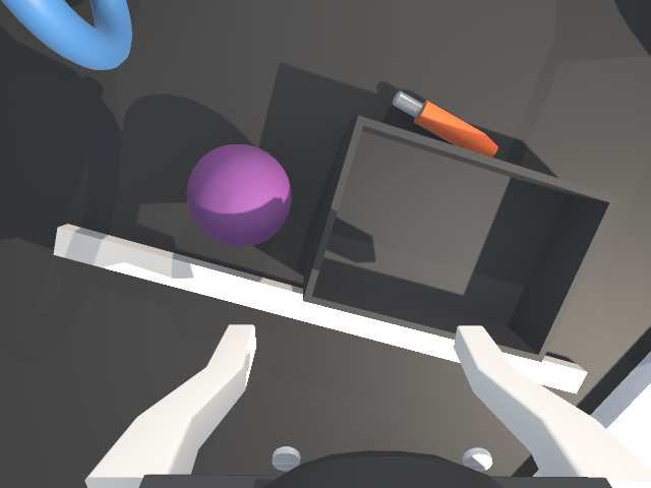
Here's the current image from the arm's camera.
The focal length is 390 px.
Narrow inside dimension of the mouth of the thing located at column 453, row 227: 2.4 inches
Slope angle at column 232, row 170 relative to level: 35 degrees
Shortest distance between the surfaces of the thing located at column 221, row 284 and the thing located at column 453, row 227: 0.2 inches
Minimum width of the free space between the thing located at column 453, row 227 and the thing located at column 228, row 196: 0.5 inches
